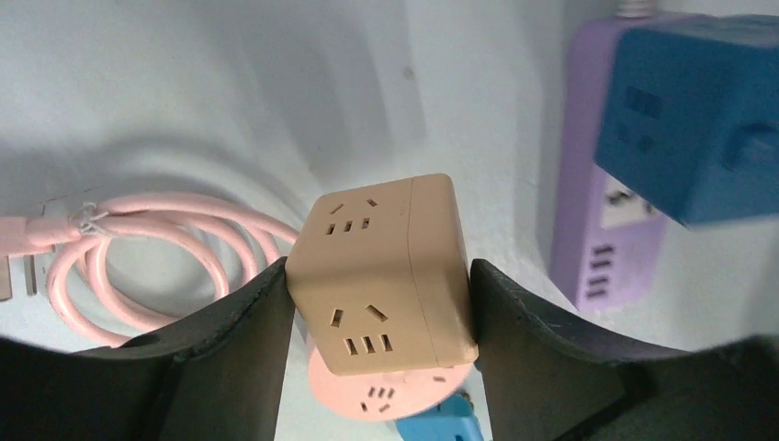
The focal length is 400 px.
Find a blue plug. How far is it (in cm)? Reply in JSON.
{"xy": [447, 423], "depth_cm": 27.4}
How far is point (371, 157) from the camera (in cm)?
19.6
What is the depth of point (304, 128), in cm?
18.3
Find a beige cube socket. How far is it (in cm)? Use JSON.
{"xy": [377, 265], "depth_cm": 11.3}
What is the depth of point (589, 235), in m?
0.208
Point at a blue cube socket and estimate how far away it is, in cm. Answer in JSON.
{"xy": [688, 142], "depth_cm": 12.7}
